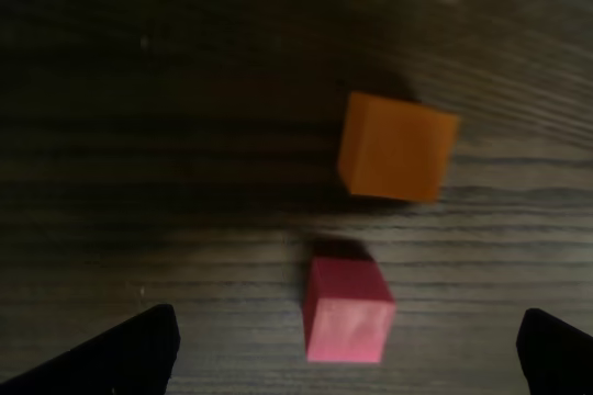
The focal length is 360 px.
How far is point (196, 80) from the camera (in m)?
0.10
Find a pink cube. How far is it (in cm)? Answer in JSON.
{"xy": [349, 303], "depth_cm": 11.1}
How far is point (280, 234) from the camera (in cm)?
12.7
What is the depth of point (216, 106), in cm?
10.9
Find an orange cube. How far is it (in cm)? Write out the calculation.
Pixel: (399, 133)
Endpoints: (386, 197), (405, 102)
Span in pixels = √((405 − 386)² + (197 − 102)²) = 97 px
Physical span ≈ 2.6 cm
Depth = focal length × physical span / span in pixels = 360 × 2.6 / 97 = 9.6 cm
